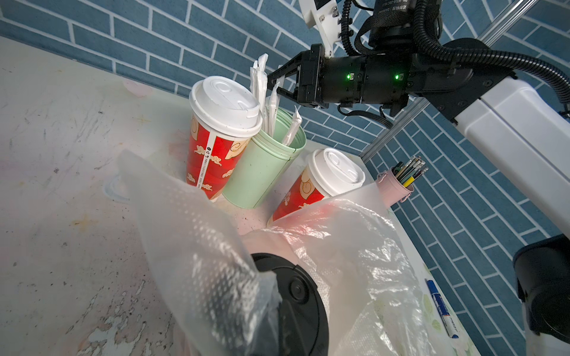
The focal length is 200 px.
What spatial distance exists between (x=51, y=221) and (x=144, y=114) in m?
0.23

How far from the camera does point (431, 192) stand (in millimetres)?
697

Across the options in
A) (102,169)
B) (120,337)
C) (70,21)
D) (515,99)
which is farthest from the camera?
(70,21)

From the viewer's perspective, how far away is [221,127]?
0.23 metres

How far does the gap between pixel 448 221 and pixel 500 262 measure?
0.15m

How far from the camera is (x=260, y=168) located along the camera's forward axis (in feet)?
1.06

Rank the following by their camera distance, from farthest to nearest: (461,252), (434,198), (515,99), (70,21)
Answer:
(434,198) > (461,252) > (70,21) > (515,99)

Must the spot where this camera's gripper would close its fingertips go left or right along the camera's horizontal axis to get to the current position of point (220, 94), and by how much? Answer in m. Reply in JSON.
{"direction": "left", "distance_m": 0.068}

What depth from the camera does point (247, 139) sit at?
0.846 feet

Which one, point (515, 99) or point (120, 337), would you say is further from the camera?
point (120, 337)

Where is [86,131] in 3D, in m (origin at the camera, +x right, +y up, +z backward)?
(-0.307, 0.090, -0.319)

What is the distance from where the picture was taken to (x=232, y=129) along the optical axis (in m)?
0.23

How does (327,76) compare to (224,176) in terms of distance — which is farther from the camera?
(224,176)

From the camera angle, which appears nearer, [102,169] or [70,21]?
[102,169]

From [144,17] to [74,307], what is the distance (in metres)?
0.45

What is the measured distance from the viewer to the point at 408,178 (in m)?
0.57

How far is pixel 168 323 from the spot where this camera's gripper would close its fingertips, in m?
0.22

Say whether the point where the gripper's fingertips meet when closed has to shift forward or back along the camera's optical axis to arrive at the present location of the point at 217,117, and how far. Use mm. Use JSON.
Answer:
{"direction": "forward", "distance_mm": 128}

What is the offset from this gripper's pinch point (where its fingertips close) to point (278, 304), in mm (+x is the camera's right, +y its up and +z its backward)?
(0, 2, 4)

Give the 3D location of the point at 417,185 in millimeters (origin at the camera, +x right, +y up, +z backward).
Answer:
(513, 19, -735)

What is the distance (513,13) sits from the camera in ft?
1.84

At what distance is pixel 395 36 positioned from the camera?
22.4 cm

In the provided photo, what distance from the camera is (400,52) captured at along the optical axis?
0.758 ft

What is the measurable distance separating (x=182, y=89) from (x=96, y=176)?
0.30 meters

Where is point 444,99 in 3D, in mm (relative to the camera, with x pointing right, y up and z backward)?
(174, 89, -208)

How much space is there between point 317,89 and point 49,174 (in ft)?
1.21

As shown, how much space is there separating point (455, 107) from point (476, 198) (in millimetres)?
581
